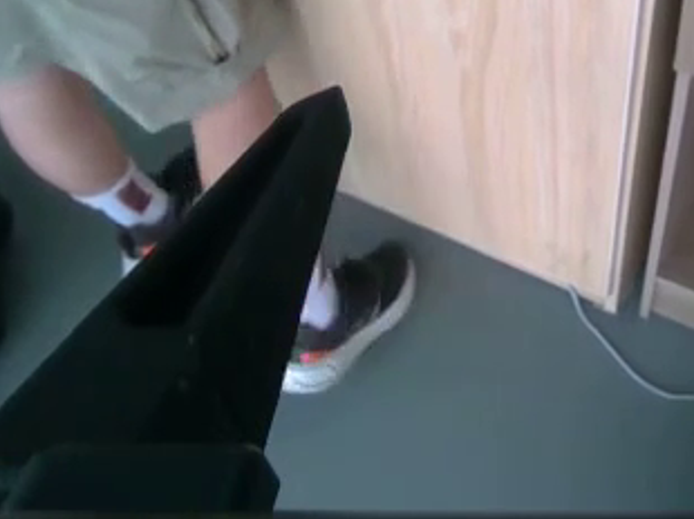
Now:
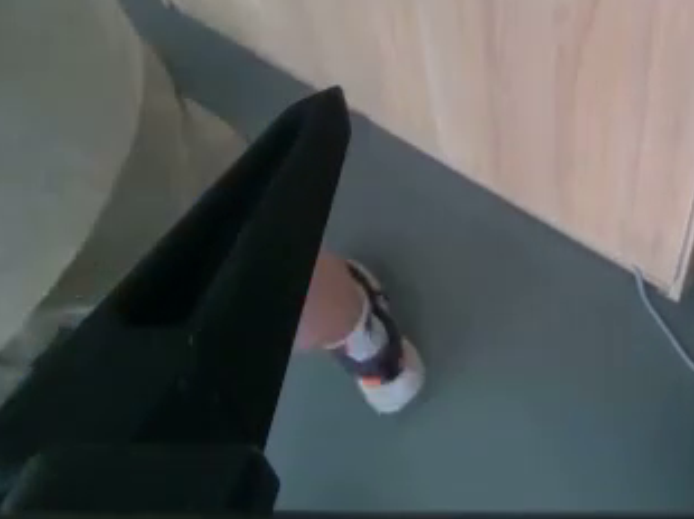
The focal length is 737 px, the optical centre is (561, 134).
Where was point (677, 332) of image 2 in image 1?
[617, 344]
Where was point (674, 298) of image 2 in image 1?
[611, 311]
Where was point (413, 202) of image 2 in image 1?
[332, 244]
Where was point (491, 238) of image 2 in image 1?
[418, 272]
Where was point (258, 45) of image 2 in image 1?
hidden
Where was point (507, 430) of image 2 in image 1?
[453, 472]
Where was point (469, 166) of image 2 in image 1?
[386, 201]
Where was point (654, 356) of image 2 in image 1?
[597, 373]
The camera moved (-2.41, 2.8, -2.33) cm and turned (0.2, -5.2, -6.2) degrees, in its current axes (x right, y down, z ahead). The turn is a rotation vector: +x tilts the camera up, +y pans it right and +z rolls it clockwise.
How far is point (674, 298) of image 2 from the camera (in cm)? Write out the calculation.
In image 1: (611, 311)
Lens distortion: small
Corrected for the turn = (611, 311) rotated by (-0.2, 5.2, 6.2) degrees = (659, 323)
Disparity in y = 323 - 298 = 25 px
Pixels from centre = 323 - 134 = 189 px
Depth = (focal length * move down - pixels from centre * move ahead) / disparity = (737 * 2.8 - 189 * (-2.33)) / 25 = (2063.6 - (-440.37)) / 25 = 2503.97 / 25 = 100.2 cm
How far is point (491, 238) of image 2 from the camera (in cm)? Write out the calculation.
In image 1: (418, 272)
Lens distortion: small
Corrected for the turn = (418, 272) rotated by (-0.2, 5.2, 6.2) degrees = (472, 260)
Disparity in y = 260 - 238 = 22 px
Pixels from centre = 260 - 134 = 126 px
Depth = (focal length * move down - pixels from centre * move ahead) / disparity = (737 * 2.8 - 126 * (-2.33)) / 22 = (2063.6 - (-293.58)) / 22 = 2357.18 / 22 = 107.1 cm
